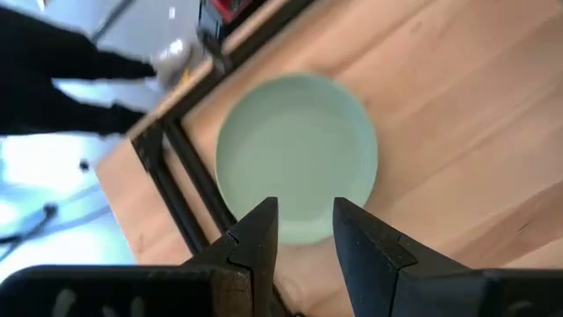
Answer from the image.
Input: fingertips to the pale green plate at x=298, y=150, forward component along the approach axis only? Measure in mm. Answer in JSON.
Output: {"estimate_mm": 252}
